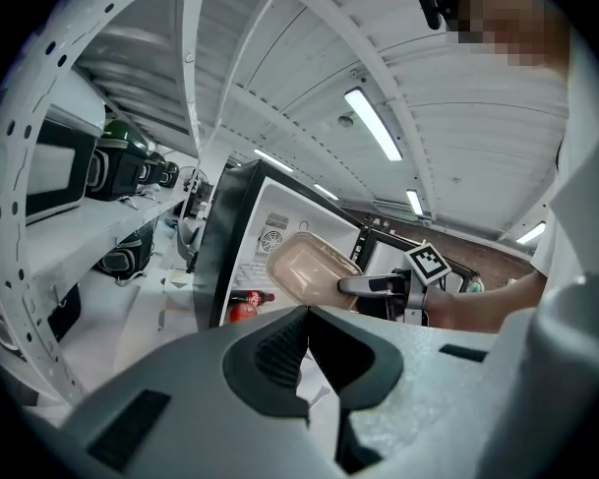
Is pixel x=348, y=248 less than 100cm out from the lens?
yes
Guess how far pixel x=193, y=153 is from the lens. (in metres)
I'd say 1.098m.
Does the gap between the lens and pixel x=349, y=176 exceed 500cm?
no
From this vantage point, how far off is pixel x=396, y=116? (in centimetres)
Somewhere near 114.9cm.
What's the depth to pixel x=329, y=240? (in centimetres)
Maybe 56.5cm.
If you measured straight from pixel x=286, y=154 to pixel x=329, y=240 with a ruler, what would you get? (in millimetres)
I'd say 4010mm.
